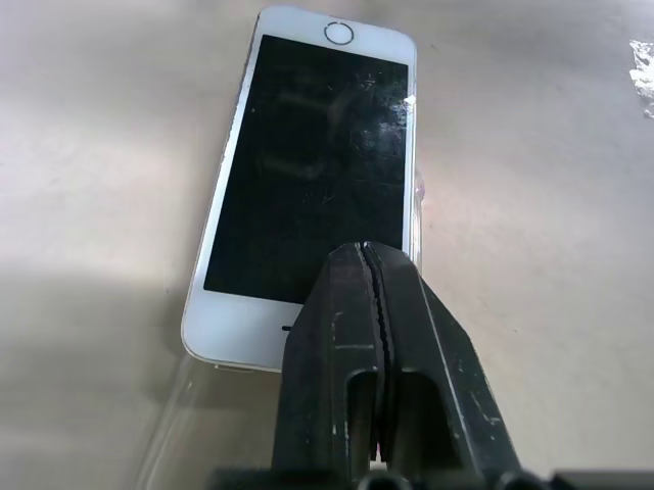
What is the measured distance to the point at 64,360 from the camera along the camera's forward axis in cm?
9.0

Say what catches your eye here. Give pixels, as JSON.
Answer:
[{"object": "clear plastic phone case", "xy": [168, 424]}]

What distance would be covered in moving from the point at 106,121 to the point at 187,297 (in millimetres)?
66

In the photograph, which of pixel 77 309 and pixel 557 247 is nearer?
pixel 77 309

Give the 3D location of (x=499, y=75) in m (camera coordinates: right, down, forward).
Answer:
(0.065, -0.065, 0.151)

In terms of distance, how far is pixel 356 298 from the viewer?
0.07 m

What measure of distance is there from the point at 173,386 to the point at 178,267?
0.093 feet

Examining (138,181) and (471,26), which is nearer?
(138,181)

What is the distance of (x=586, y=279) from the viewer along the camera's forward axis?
4.68 inches

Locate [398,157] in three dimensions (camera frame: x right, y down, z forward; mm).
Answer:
(20, -25, 115)

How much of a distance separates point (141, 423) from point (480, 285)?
3.63 inches

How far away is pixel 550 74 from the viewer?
15.5 cm

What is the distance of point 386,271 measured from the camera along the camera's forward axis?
0.08 meters

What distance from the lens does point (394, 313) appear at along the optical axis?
66 mm

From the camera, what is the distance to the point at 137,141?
0.388 feet

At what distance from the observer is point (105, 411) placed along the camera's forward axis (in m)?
0.09

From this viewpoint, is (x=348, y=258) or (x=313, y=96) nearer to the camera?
(x=348, y=258)

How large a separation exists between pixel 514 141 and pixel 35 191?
0.482ft
